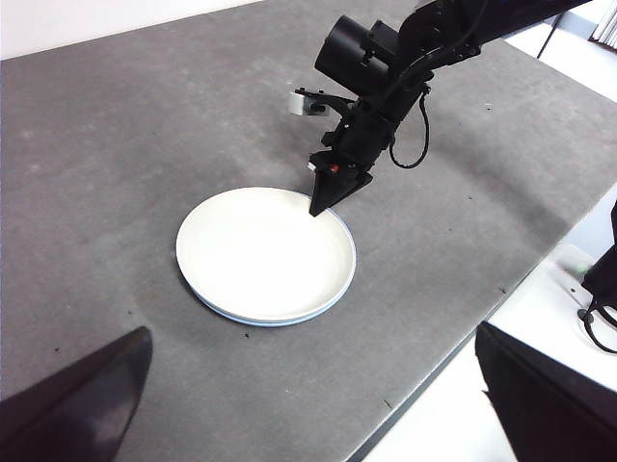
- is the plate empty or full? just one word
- empty
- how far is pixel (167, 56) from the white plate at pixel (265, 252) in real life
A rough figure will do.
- 465 millimeters
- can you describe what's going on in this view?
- a round white plate with a bluish edge sits on a dark grey tabletop with nothing on it. a black robot arm reaches in from the top right, with its tip right by the plate's edge. part of another black object with a cable shows at the right edge, and dark blurry shapes fill the bottom corners.
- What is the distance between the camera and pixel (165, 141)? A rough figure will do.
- 638 millimeters
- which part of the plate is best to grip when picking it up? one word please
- rim
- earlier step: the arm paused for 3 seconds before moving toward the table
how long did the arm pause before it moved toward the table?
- it paused for 3 seconds.
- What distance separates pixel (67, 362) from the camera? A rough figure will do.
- 419 millimeters
